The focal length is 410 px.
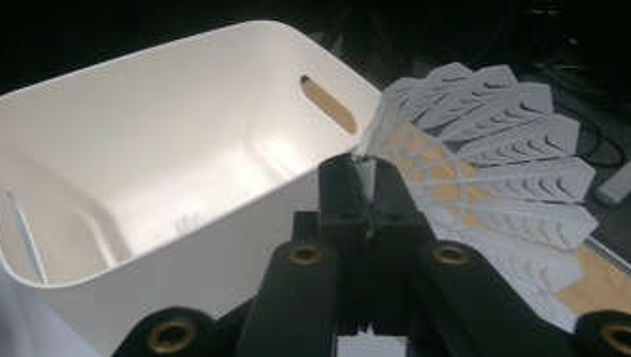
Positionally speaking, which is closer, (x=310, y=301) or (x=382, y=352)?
(x=310, y=301)

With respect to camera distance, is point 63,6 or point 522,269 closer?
point 522,269

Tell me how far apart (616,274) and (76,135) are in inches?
20.42

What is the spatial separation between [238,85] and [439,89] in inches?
11.50

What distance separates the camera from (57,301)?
0.20m

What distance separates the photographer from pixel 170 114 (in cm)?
38.1

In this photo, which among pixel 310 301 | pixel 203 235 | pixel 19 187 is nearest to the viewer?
pixel 310 301

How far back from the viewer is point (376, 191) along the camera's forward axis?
9.5 cm

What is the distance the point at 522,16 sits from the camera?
1.46 m

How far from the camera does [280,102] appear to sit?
0.42 meters

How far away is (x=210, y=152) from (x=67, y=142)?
0.14 meters

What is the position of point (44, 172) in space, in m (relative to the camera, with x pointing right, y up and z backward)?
(-0.221, 0.005, -0.330)

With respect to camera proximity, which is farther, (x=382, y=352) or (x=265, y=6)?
(x=265, y=6)

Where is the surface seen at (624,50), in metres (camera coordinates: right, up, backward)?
(1.075, 0.448, -1.415)

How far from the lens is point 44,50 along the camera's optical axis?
3.527 ft

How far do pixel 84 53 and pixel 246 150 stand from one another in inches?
37.60

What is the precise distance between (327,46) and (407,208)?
59.60 inches

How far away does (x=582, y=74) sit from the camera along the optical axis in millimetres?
1770

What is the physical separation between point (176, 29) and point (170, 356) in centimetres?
135.9

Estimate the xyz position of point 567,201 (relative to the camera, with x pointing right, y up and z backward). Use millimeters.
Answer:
(82, -7, -134)

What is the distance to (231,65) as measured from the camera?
15.31 inches

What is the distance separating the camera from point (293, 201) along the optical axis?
266 millimetres

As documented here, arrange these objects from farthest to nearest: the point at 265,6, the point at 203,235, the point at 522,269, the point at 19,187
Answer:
the point at 265,6 > the point at 19,187 > the point at 203,235 > the point at 522,269
